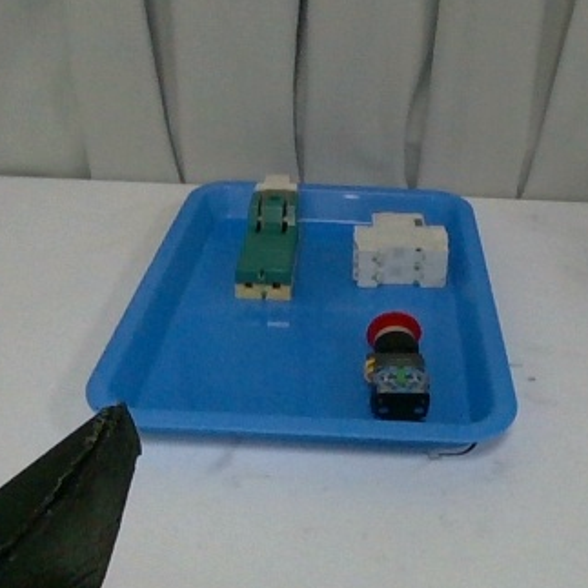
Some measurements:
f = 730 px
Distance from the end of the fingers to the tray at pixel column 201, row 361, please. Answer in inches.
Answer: Around 16.9 in.
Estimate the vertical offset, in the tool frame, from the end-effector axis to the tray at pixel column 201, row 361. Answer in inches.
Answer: Down 9.8 in.
